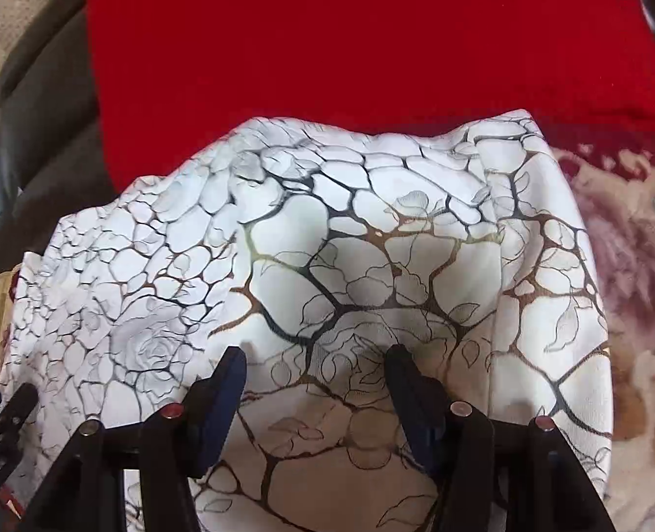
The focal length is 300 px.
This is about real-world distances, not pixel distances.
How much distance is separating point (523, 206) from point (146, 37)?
36.9 centimetres

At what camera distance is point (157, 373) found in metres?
0.130

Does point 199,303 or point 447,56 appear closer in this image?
point 199,303

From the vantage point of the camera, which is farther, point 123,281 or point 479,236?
point 123,281

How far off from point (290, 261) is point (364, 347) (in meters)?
0.050

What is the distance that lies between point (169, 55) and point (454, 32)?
0.273 metres

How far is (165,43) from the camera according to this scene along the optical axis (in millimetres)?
212

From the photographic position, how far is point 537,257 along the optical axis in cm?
10.7

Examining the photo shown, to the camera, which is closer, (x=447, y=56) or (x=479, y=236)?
(x=479, y=236)

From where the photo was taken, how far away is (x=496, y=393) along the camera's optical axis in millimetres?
89

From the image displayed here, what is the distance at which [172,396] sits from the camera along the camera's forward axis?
123mm

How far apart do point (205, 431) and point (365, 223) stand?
4.20 inches

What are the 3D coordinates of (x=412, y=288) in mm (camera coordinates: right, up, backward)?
(36, -10, -124)

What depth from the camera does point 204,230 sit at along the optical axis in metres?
0.173

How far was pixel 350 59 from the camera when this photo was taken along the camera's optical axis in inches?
8.50

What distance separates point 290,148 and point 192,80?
0.171 metres

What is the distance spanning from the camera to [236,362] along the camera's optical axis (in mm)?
107

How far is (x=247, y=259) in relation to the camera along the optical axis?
0.465 ft

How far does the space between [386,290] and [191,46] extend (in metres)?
0.291

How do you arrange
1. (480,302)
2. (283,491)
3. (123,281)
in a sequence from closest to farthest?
(283,491) → (480,302) → (123,281)

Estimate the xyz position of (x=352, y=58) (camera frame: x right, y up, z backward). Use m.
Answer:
(0.024, 0.180, -0.215)

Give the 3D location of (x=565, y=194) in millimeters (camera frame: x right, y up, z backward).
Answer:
(120, 36, -113)

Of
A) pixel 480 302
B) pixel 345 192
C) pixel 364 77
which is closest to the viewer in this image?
pixel 480 302
